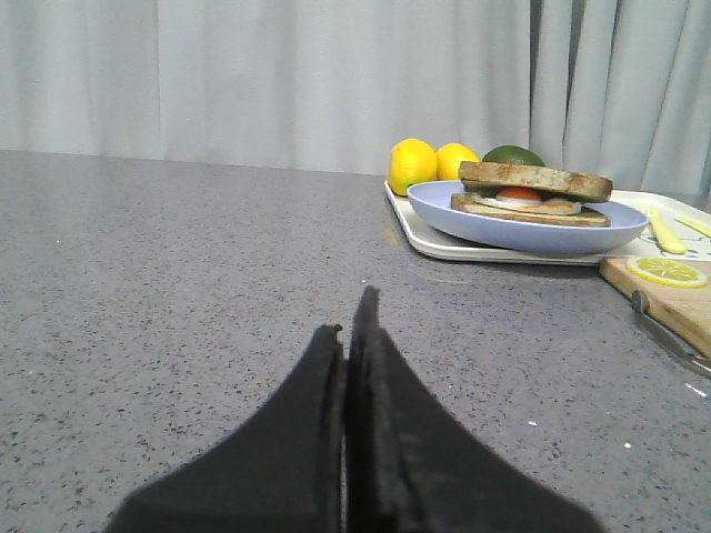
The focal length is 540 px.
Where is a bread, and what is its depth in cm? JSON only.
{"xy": [480, 177], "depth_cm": 51.5}
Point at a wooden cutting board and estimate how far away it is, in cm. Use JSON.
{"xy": [682, 310], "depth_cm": 37.0}
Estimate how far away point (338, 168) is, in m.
0.79
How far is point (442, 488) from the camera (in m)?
0.06
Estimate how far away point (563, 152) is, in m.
0.81
